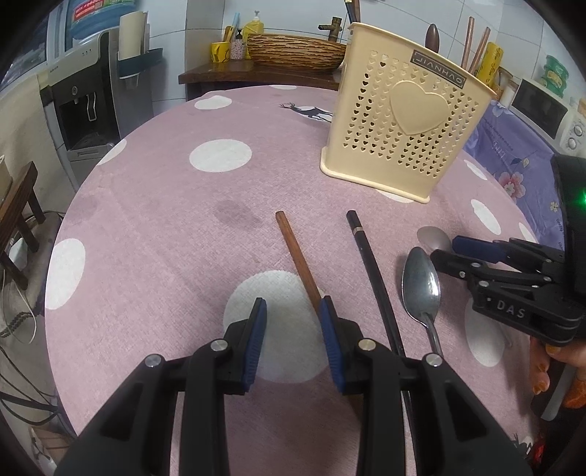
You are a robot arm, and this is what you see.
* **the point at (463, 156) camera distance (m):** 0.389
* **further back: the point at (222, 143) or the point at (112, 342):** point at (222, 143)
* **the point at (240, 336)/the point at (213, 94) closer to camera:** point at (240, 336)
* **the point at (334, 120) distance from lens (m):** 0.183
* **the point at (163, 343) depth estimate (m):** 0.107
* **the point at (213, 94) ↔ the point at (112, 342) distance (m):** 0.447
